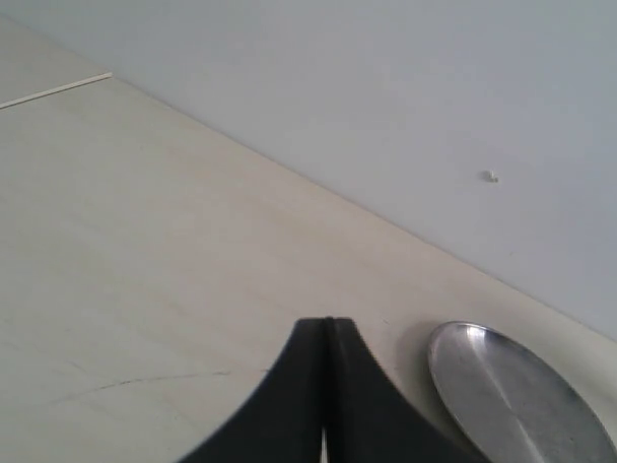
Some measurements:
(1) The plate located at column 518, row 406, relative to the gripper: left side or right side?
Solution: The answer is right.
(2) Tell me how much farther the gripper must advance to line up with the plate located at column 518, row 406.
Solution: The plate located at column 518, row 406 is 0.289 metres ahead.
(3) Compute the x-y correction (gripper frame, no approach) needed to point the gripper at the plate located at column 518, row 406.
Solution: Move the gripper 0.185 metres right and 0.264 metres down.
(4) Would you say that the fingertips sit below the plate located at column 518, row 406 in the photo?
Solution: No.
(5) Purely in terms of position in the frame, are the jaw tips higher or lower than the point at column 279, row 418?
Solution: The jaw tips are higher in the frame.
